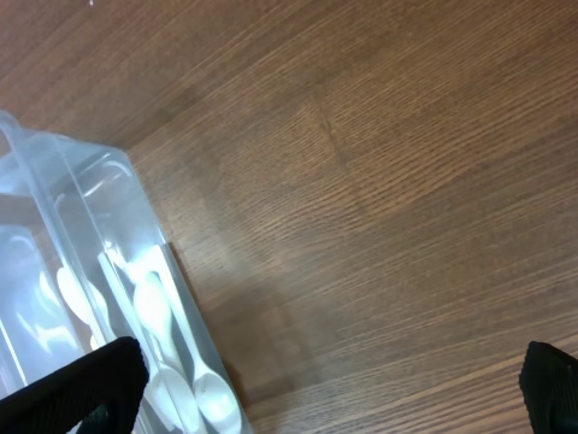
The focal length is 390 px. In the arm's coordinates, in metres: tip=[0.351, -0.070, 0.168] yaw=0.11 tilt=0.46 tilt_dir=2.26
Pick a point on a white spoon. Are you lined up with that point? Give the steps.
White spoon: at (217, 402)
Where the gripper would land: (402, 254)
Gap right in the picture ≈ -0.145 m
Gap up in the picture ≈ -0.126 m
Picture right, in the arm's axes = (cos(yaw), sin(yaw)) = (cos(0.11), sin(0.11)) = (0.994, 0.110)
Picture up, in the arm's axes = (-sin(yaw), cos(yaw)) = (-0.110, 0.994)
Move = gap right · picture right + gap up · picture up = -0.145 · (0.994, 0.110) + (-0.126) · (-0.110, 0.994) = (-0.130, -0.141) m
Target = tip + move = (0.351, -0.070) + (-0.130, -0.141) = (0.221, -0.211) m
Distance to move = √((-0.130)² + (-0.141)²) = 0.192 m
Lined up (within 0.02 m)? 0.192 ≥ 0.02, so no
